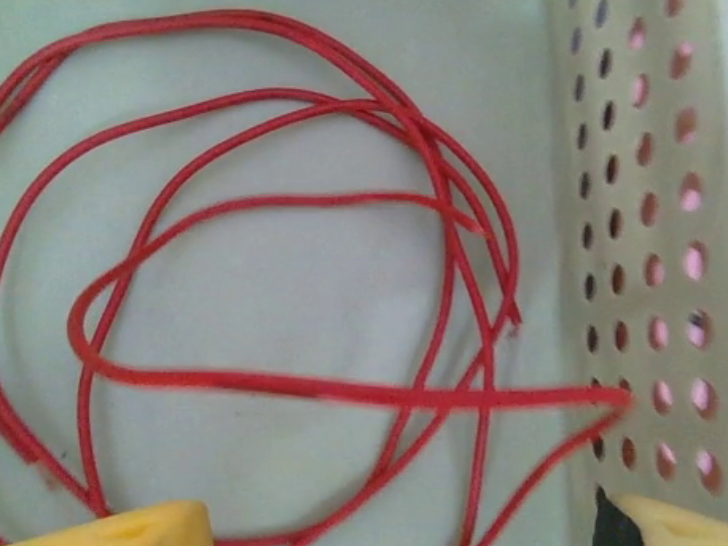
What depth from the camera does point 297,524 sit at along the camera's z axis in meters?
0.18

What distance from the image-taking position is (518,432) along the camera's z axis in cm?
18.7

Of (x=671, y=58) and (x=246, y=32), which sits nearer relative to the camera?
(x=671, y=58)

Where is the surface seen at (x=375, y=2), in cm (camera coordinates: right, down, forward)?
(0.4, -8.6, 20.2)

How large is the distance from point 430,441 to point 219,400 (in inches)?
2.50

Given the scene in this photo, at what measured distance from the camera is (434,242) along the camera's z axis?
194 mm

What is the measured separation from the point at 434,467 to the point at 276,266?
0.08 meters

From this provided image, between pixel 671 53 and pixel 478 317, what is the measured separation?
8.4cm

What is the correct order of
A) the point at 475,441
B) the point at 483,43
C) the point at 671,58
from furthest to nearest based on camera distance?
the point at 483,43 → the point at 475,441 → the point at 671,58

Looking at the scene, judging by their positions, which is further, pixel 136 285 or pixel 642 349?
pixel 136 285

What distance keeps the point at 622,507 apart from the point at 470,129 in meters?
0.14

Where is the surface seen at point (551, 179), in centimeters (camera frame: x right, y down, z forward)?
(6.0, -3.0, 19.8)

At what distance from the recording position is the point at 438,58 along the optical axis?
202 mm

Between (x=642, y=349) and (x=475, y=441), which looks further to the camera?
(x=475, y=441)

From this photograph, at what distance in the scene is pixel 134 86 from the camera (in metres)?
0.19

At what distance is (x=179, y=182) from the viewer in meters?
0.19

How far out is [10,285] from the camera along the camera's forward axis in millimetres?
182

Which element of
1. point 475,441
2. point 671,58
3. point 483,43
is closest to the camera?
point 671,58

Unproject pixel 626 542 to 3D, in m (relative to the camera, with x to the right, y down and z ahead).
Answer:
(0.034, 0.035, 0.078)

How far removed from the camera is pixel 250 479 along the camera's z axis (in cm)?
18.0

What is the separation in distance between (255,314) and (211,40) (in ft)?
0.28

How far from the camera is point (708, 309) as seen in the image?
12.7cm

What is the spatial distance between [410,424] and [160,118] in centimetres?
11.6
